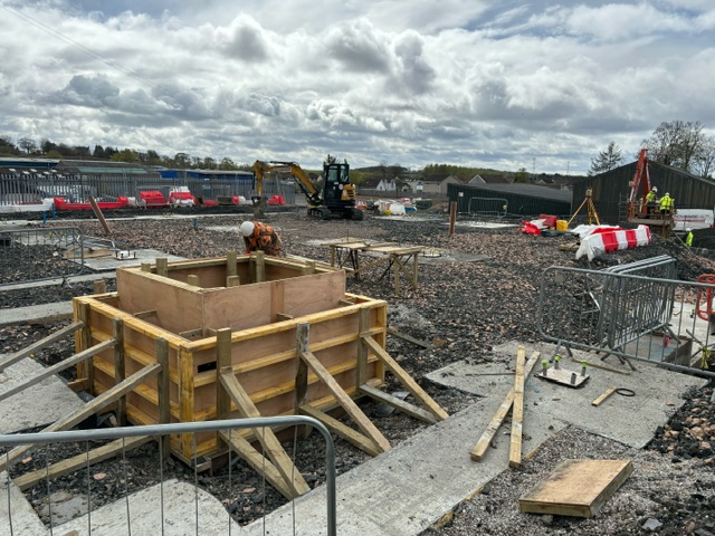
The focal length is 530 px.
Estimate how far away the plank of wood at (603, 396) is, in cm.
579.7
